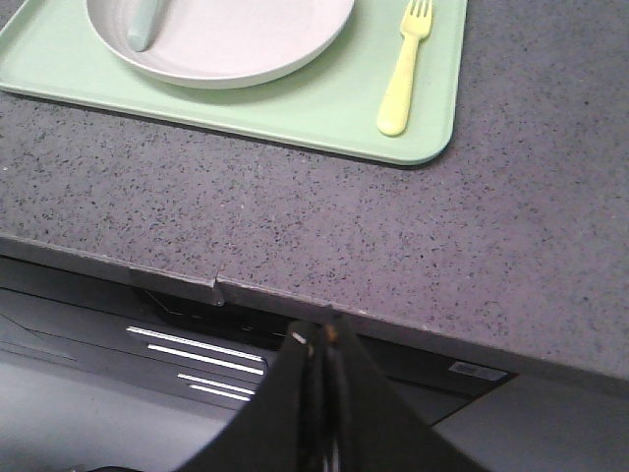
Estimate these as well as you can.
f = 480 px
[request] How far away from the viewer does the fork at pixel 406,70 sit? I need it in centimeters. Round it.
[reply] Maybe 39cm.
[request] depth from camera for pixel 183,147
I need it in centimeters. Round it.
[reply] 36cm.
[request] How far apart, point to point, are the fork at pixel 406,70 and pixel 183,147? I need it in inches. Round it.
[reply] Looks like 7in.
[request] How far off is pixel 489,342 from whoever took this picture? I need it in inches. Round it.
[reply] About 11in.
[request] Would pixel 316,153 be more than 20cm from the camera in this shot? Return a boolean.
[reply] true
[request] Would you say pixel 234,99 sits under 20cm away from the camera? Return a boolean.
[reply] false
